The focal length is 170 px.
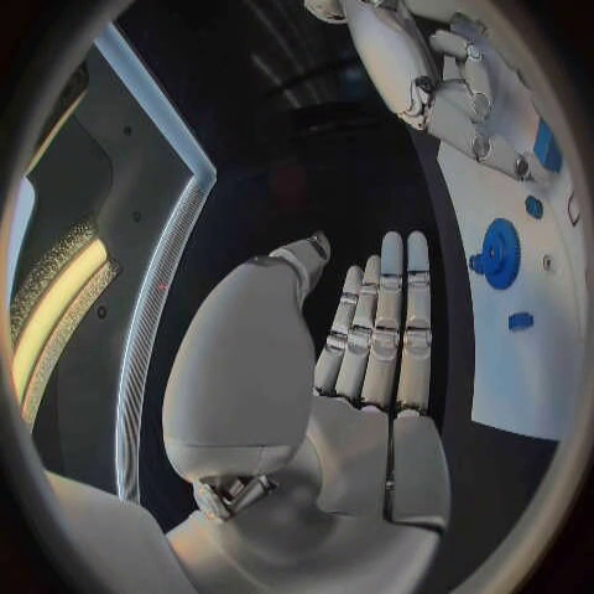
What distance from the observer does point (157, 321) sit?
3.817 ft

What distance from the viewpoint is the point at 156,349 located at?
111.4 centimetres

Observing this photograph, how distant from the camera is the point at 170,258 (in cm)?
124.8

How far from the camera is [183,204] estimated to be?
53.28 inches

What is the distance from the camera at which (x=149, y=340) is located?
1.09 metres

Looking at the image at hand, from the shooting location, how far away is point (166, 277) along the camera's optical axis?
122.2cm

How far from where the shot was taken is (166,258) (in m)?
1.22

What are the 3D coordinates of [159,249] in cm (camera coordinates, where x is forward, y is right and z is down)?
(115.7, -123.2, -33.2)

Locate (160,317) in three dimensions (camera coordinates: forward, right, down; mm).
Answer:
(1184, -1225, 149)

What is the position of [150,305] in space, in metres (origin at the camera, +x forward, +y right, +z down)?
(1.098, -1.263, 0.059)

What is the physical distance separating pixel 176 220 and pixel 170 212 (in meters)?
0.12

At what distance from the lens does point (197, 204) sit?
58.46 inches

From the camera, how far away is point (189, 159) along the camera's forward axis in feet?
4.74
